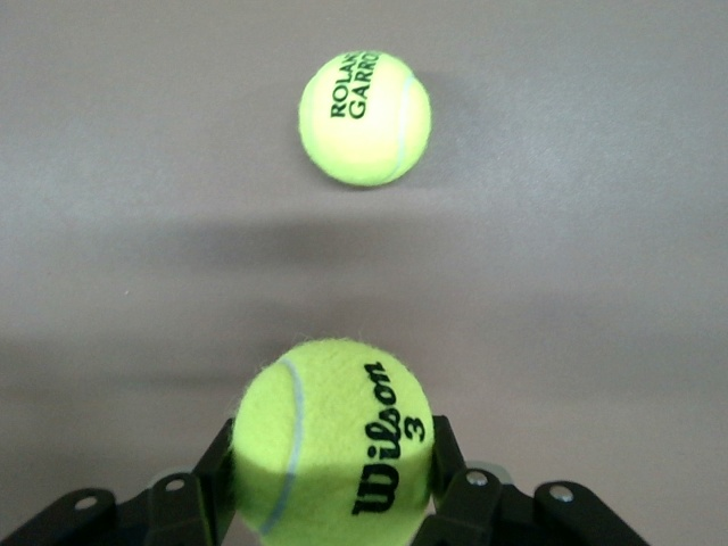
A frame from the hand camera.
1. in the picture how much farther away pixel <383, 192> is than pixel <311, 437>
[inches] Tell me briefly.
About 6.2 inches further away.
2. In this picture, how far from the camera is pixel <438, 387>? [inches] Tell me briefly.
11.3 inches from the camera.
3. Need the closer of pixel <567, 445> and pixel <77, 498> to the camera. Tell me briefly.
Pixel <77, 498>, by the look of it.
4. Which is closer: pixel <687, 436>, pixel <123, 499>? Tell me briefly.
Pixel <687, 436>, by the look of it.
5. How far do you reckon pixel <383, 192> is from pixel <311, 437>? [inches] Tell me briefly.
approx 7.2 inches
6. how far is it pixel <77, 498> to pixel <123, 499>
[inches] Tell me briefly.
roughly 11.1 inches
